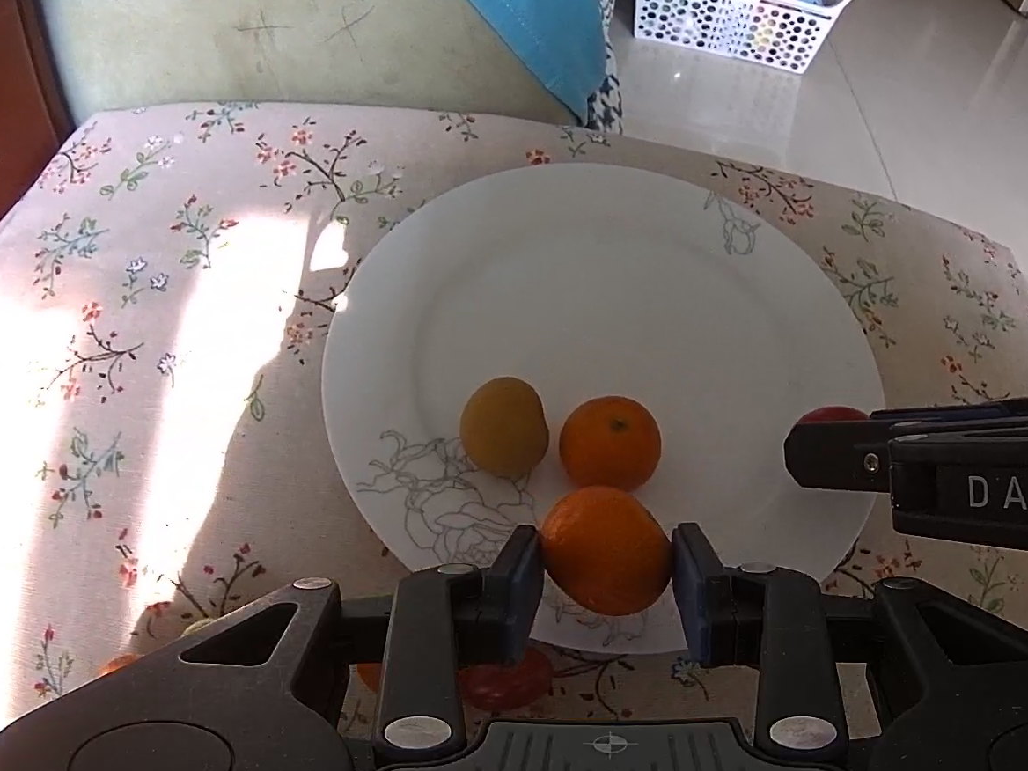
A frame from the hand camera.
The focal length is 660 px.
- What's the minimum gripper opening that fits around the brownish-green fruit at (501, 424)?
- Roughly 1.0 inches.
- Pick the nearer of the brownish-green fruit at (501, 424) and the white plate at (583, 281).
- The brownish-green fruit.
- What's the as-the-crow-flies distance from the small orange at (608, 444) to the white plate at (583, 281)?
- Roughly 3.4 inches.
